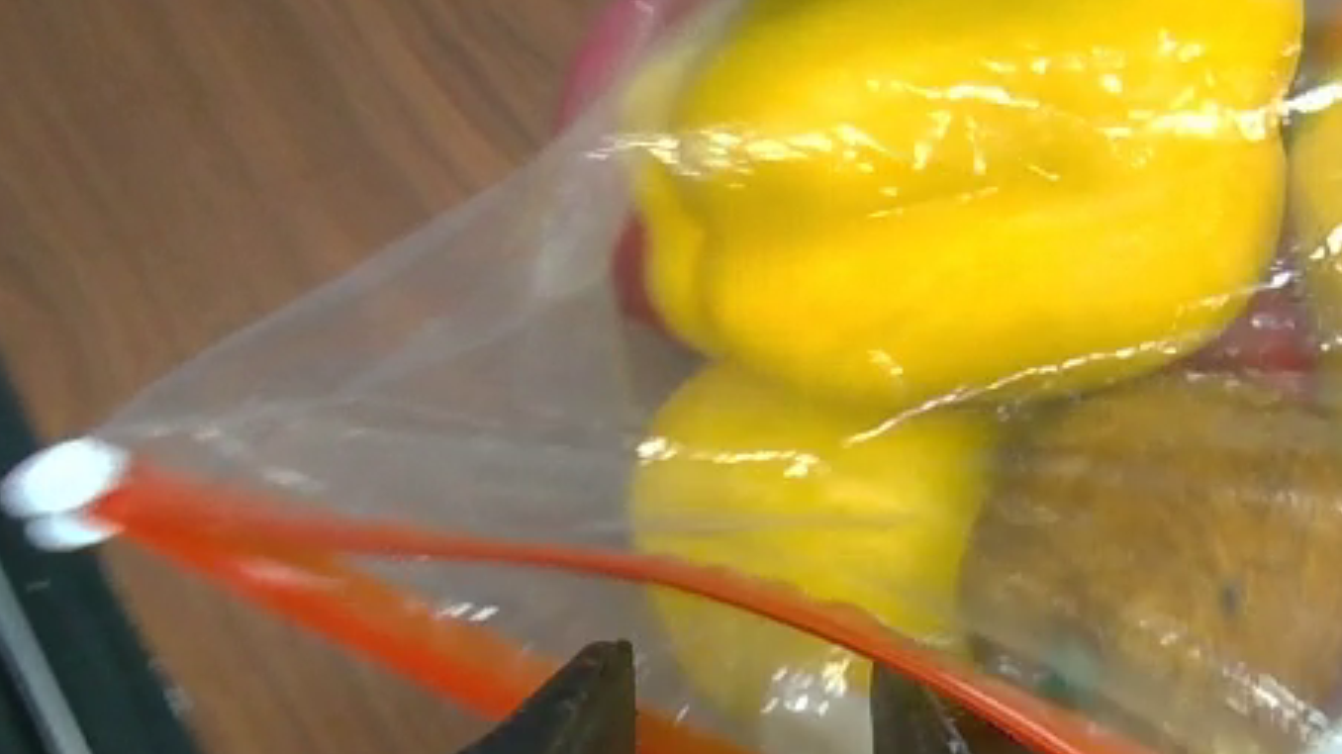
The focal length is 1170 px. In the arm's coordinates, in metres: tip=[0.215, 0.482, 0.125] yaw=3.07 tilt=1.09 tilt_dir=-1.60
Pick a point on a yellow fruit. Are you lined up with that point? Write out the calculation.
Yellow fruit: at (969, 158)
Spot straight below the gripper: (798, 710)
Offset right in the picture ≈ 0.029 m
Offset up in the picture ≈ 0.066 m
Picture right, in the arm's axes = (cos(yaw), sin(yaw)) = (cos(3.07), sin(3.07)) = (-0.997, 0.072)
Picture up, in the arm's axes = (-sin(yaw), cos(yaw)) = (-0.072, -0.997)
Move = offset right · picture right + offset up · picture up = 0.029 · (-0.997, 0.072) + 0.066 · (-0.072, -0.997) = (-0.034, -0.064) m
Target = tip + move = (0.215, 0.482) + (-0.034, -0.064) = (0.181, 0.418) m
Length of the move = √((-0.034)² + (-0.064)²) = 0.072 m
Lined up (within 0.02 m)? 0.072 ≥ 0.02, so no
